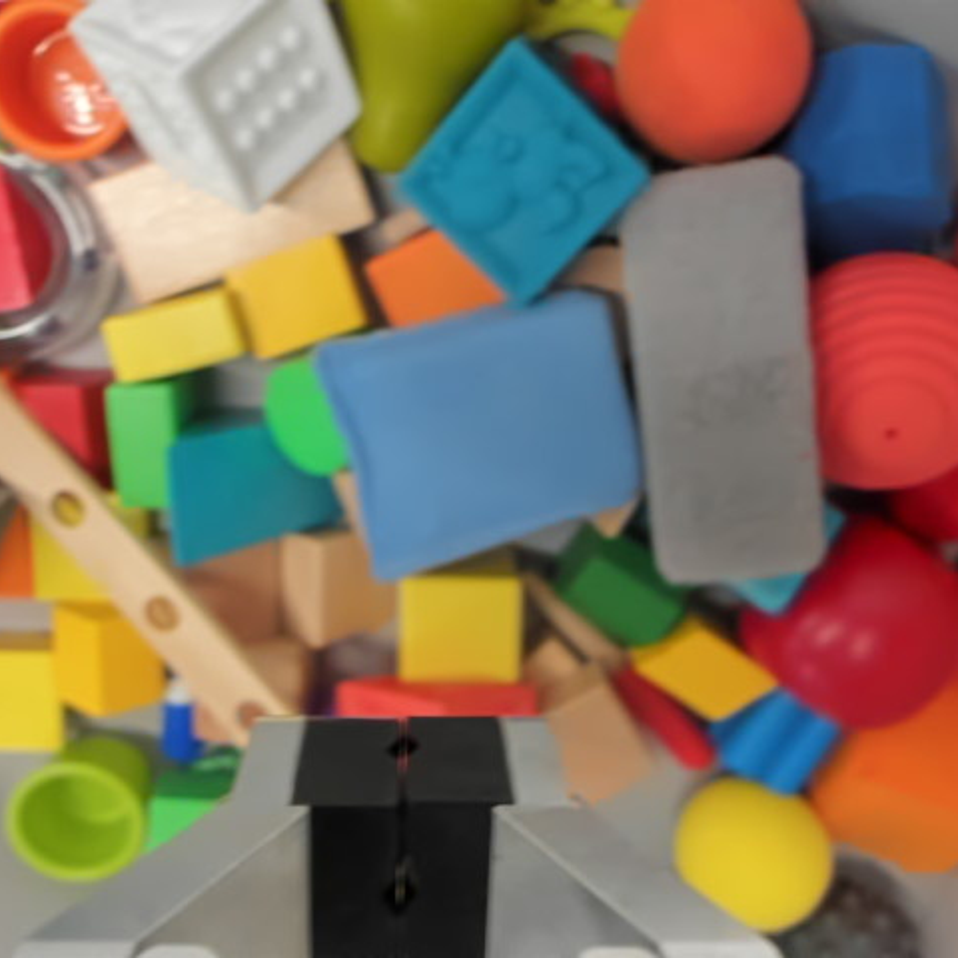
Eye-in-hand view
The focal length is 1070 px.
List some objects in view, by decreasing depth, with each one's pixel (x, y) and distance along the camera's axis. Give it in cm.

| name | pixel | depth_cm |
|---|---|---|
| lime green cup | [80, 817] | 42.4 |
| blue rectangular block | [779, 743] | 39.0 |
| yellow ball | [757, 853] | 38.7 |
| red cube | [376, 697] | 36.3 |
| red cube | [68, 404] | 36.2 |
| blue rectangular block | [232, 489] | 36.0 |
| blue rectangular block | [773, 595] | 34.8 |
| blue rectangular block | [476, 432] | 31.6 |
| gray rectangular block | [715, 266] | 30.8 |
| blue rectangular block | [871, 138] | 30.6 |
| blue rectangular block | [521, 174] | 30.3 |
| orange ball | [699, 80] | 30.0 |
| white dotted cube | [234, 98] | 29.8 |

